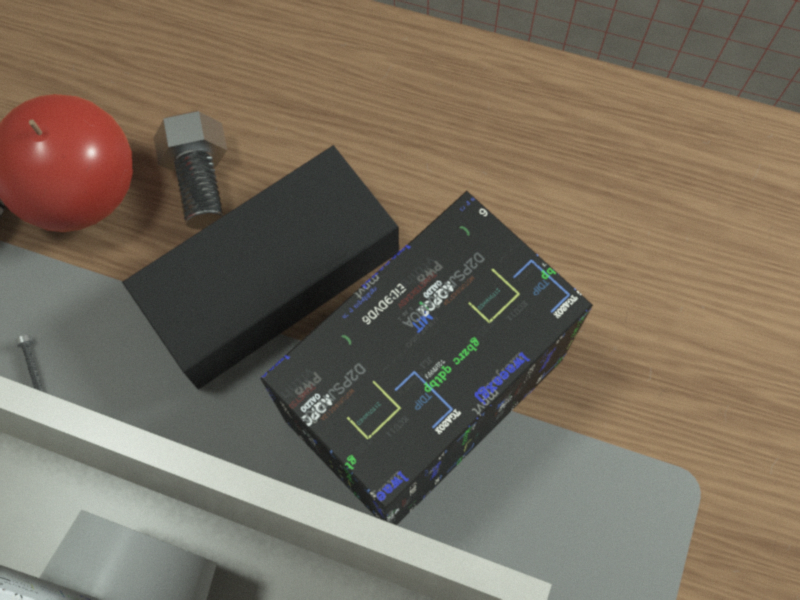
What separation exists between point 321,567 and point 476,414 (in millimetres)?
119

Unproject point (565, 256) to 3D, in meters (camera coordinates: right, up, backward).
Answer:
(0.085, 0.022, -0.499)

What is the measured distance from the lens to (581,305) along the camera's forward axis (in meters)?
0.40

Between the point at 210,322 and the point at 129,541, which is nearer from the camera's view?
the point at 129,541

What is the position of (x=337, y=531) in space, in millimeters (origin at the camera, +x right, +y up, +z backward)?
(-18, -68, -288)

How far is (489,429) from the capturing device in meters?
0.45

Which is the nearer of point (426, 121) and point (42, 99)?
point (42, 99)

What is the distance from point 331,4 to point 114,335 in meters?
0.22

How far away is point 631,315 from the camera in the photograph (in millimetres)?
488

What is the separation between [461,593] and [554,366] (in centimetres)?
16.6

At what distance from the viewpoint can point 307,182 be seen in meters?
0.47

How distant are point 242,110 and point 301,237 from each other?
104 millimetres

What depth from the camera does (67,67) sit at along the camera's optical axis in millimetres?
538

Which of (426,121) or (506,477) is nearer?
(506,477)

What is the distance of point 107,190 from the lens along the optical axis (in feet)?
1.54

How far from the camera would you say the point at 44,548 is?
450 millimetres

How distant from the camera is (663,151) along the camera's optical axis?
1.699ft
